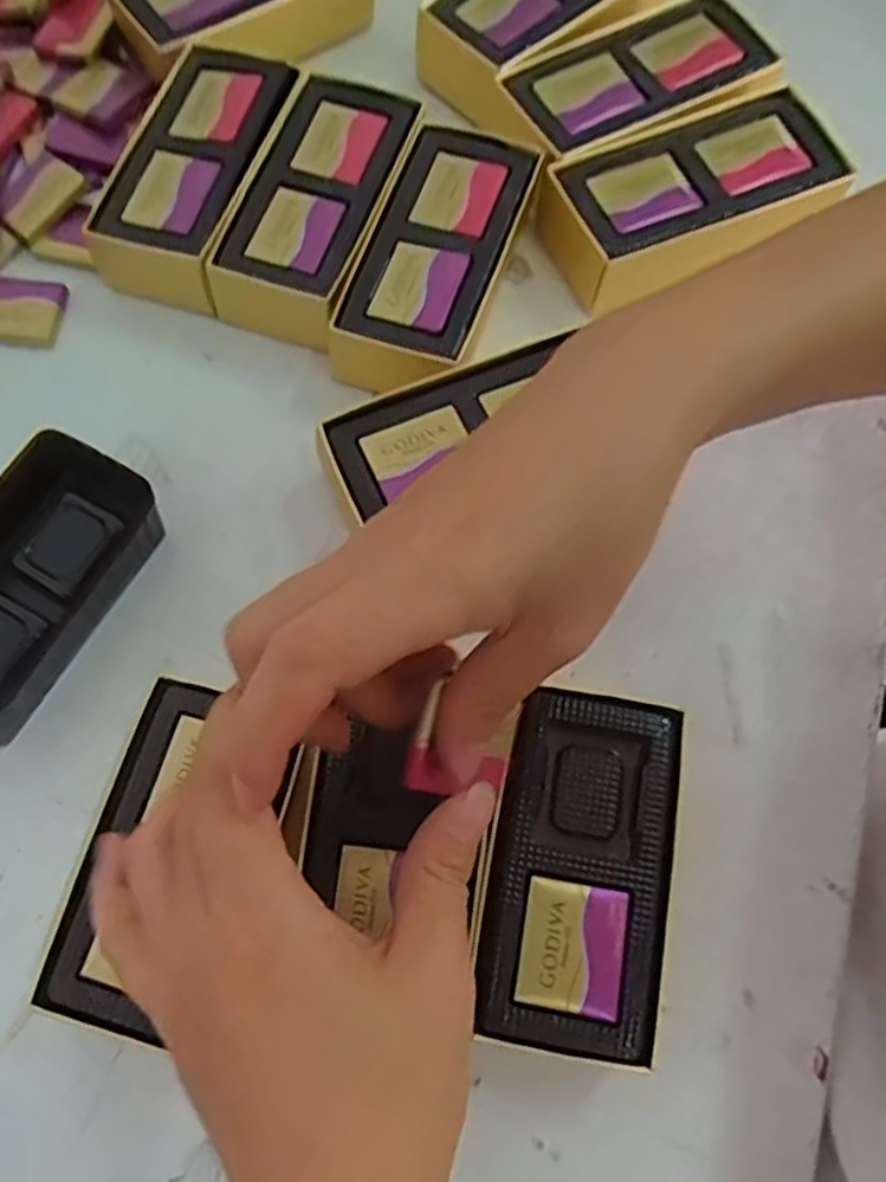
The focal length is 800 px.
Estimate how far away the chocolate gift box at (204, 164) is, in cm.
35.6
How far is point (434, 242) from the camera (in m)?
0.323
